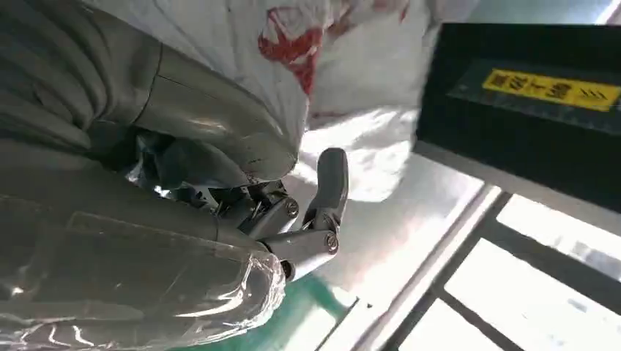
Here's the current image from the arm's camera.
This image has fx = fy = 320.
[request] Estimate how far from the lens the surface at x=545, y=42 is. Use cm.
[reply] Around 24.2 centimetres
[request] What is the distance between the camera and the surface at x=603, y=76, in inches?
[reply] Around 8.2 inches
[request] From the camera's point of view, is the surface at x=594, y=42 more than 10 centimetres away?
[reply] Yes
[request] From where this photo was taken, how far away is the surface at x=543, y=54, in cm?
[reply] Around 24.0 centimetres
